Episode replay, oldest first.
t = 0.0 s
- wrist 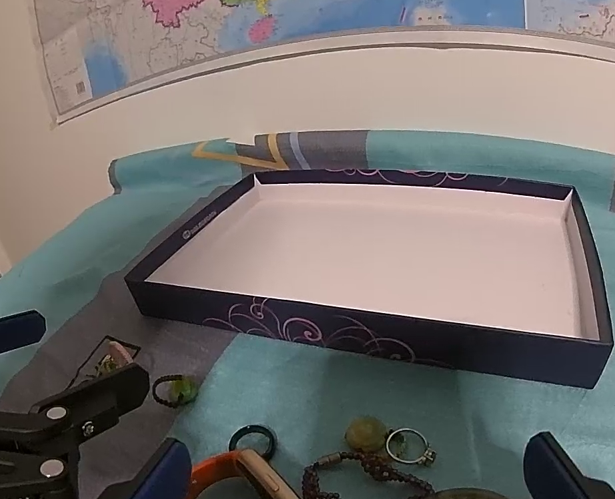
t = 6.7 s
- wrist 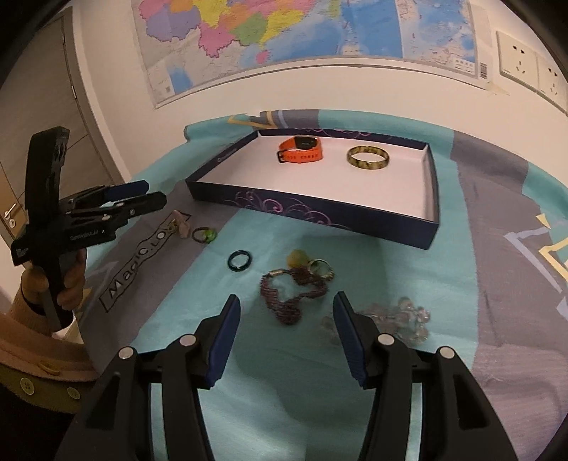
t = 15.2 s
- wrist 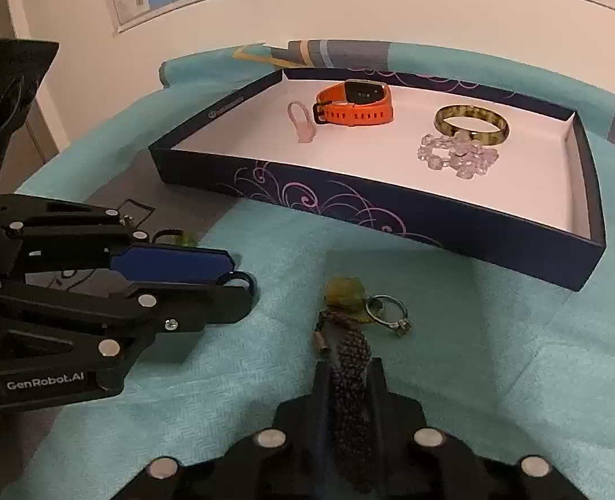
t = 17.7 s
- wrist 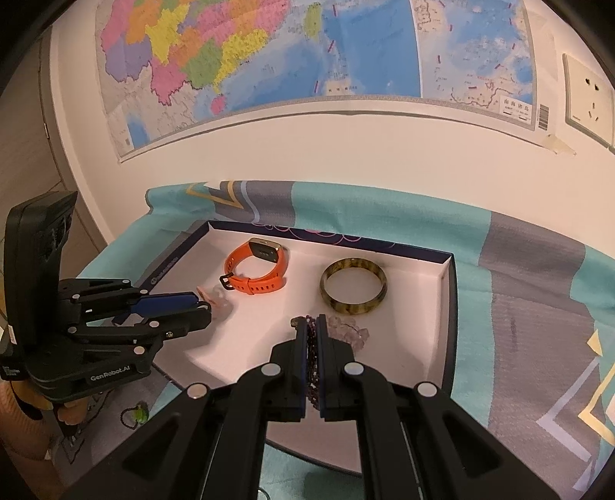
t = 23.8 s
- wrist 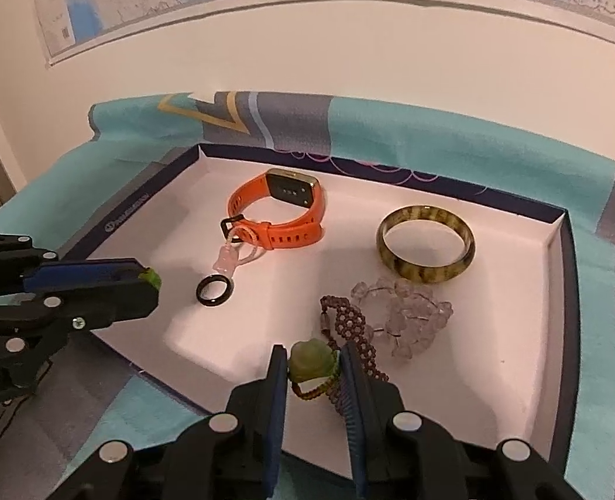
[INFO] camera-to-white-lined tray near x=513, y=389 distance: 5.5 inches.
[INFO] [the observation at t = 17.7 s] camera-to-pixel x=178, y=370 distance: 6.7 inches.
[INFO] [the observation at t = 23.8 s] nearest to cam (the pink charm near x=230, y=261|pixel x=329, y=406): Pixel x=329, y=406.
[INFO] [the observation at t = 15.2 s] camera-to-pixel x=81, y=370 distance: 3.1 inches.
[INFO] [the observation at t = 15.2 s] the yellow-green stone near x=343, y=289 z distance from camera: 5.7 inches.
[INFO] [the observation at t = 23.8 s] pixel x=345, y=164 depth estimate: 9.8 inches.
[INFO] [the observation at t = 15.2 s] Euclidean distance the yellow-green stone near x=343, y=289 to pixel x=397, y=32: 13.5 inches.
